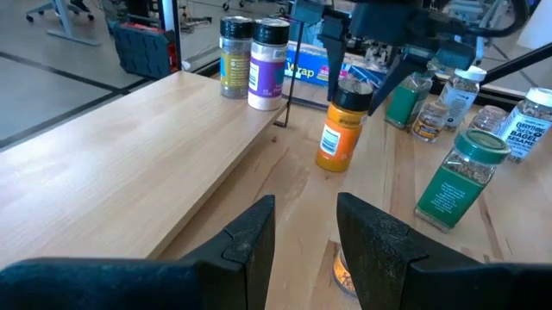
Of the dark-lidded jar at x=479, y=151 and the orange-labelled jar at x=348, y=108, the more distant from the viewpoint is the orange-labelled jar.
